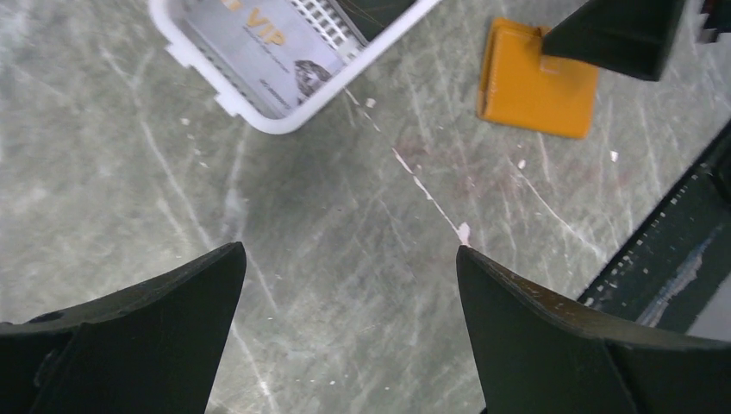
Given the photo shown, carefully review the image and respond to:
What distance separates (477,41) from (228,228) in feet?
0.799

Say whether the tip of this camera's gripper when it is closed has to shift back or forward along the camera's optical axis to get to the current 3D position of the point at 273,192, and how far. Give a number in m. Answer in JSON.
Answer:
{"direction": "forward", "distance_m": 0.109}

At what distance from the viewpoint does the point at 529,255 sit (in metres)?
0.324

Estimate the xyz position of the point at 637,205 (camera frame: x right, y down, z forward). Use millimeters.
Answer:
(267, -4, 361)

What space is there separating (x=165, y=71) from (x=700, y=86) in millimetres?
499

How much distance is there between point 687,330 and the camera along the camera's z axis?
0.380m

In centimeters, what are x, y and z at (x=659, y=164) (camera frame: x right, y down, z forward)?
(29.5, -4.5, 36.8)

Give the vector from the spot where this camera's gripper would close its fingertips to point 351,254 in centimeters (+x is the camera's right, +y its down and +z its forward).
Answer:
(-0.4, 1.6, 12.7)

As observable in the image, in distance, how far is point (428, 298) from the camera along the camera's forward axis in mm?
296

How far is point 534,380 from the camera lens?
8.1 cm

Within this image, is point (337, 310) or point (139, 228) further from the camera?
point (337, 310)

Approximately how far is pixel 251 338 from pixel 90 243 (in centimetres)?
11.7

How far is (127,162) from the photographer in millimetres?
231

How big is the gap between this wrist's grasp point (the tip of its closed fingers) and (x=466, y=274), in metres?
0.046

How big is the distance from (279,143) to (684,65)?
16.28 inches

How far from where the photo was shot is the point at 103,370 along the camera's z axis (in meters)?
0.069

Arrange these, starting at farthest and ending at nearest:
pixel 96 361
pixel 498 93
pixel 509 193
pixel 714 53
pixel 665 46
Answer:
pixel 714 53, pixel 509 193, pixel 498 93, pixel 665 46, pixel 96 361

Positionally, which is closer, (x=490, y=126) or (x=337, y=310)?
(x=337, y=310)

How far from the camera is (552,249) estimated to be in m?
0.332

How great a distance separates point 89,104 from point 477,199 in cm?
27.9

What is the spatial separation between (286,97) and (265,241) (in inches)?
3.85

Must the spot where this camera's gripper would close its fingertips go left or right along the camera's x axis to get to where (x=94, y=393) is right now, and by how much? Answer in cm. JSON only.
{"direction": "left", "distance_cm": 4.4}

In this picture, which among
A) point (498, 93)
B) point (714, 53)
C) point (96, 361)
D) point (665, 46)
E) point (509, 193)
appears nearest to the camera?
point (96, 361)

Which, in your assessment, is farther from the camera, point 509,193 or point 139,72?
point 509,193

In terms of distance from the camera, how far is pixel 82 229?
22.5cm

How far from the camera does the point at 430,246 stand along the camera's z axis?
0.295 m

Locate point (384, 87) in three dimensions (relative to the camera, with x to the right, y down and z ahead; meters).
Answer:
(0.015, -0.092, 0.280)
